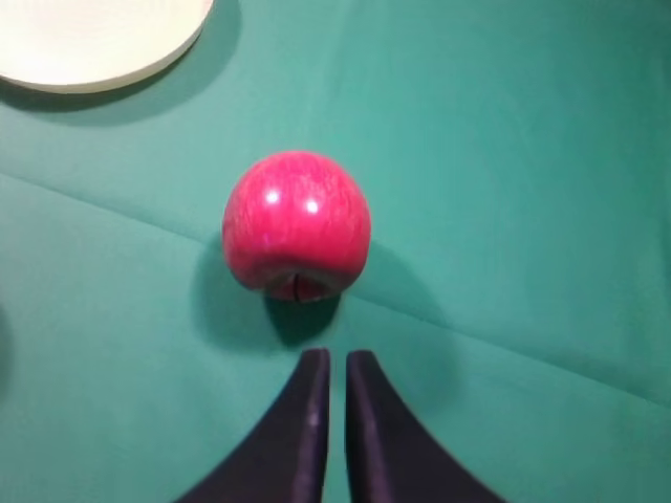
- Say the depth of the point at (122, 34). Answer in metres. Digits only.
= 0.361
- Determine whether the point at (294, 355) is positioned farther from the camera than the point at (144, 23).
= No
- How far away does the point at (459, 313) sit from the point where this was shot in metres? Digits only.
= 0.306
- Find the distance between the point at (576, 310) and the camera. Answer in metres. Digits only.
= 0.313
- How do the point at (388, 57) and the point at (550, 271) compare, which is closer to the camera?
= point at (550, 271)
- Work out how far the point at (144, 23) is from the point at (122, 34). Answer in metres. Digits only.
= 0.017
- distance from the point at (459, 313) to the point at (576, 310) in metres? Digits only.
= 0.071
- How far is the point at (550, 271) located from the point at (294, 355) in metres? Digits only.
= 0.166
